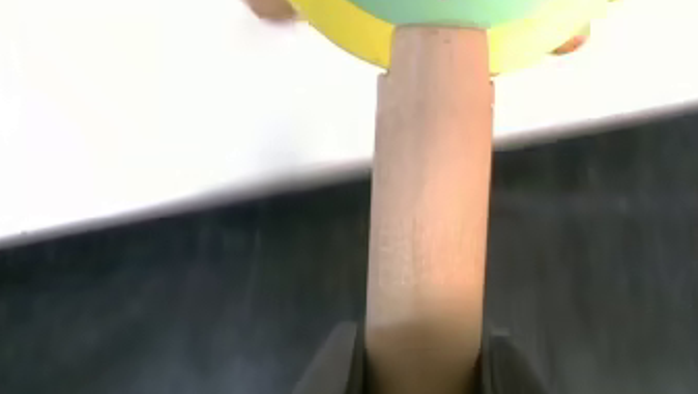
[request] How much distance separates the camera from the surface at column 580, row 152?
A. 16 cm
B. 29 cm
[reply] B
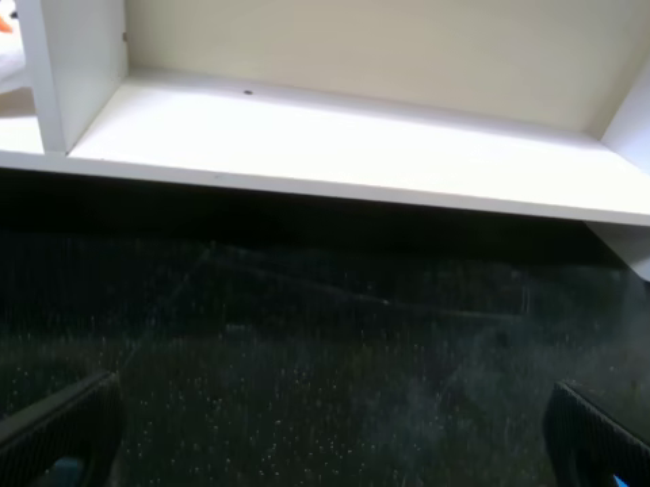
[request] How much distance separates the camera from the surface at column 35, row 80?
A. 26 cm
B. 84 cm
C. 14 cm
D. 46 cm
[reply] A
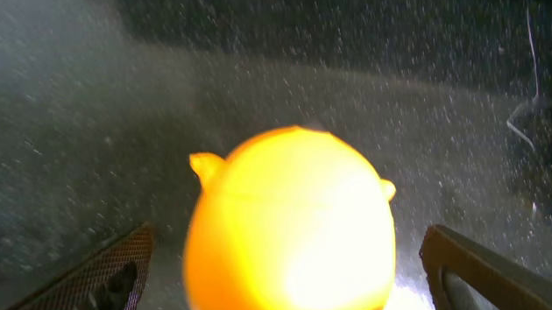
[request] How much distance separates the camera from the surface at column 189, row 176?
A. 20 cm
B. 13 cm
[reply] A
